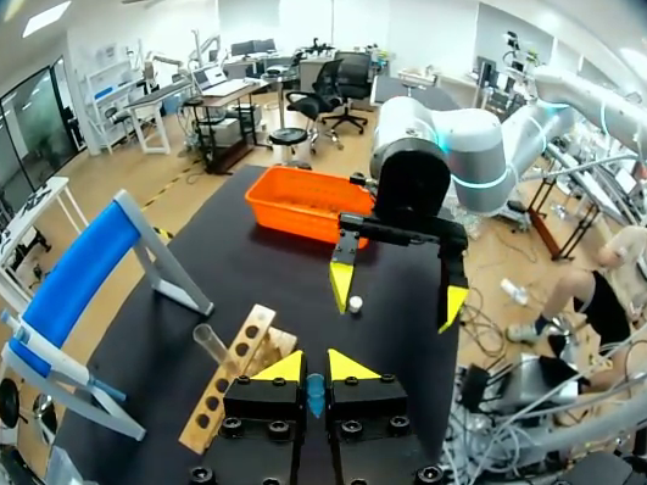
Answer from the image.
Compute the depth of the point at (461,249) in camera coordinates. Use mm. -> Depth: 234 mm.
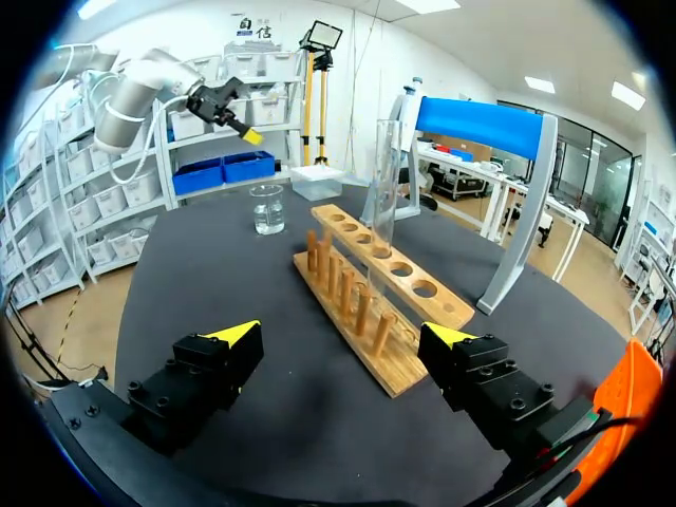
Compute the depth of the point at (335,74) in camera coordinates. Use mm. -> Depth: 1975 mm.
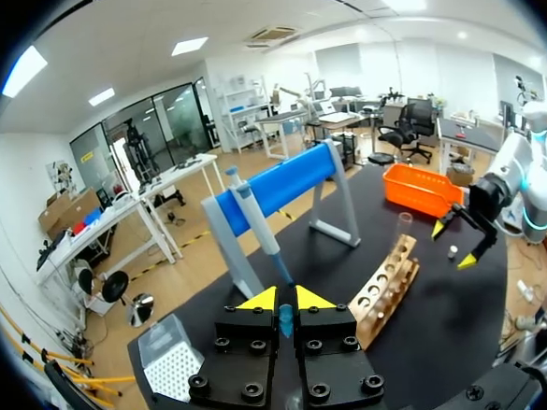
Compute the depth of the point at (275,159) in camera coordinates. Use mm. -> Depth: 3555 mm.
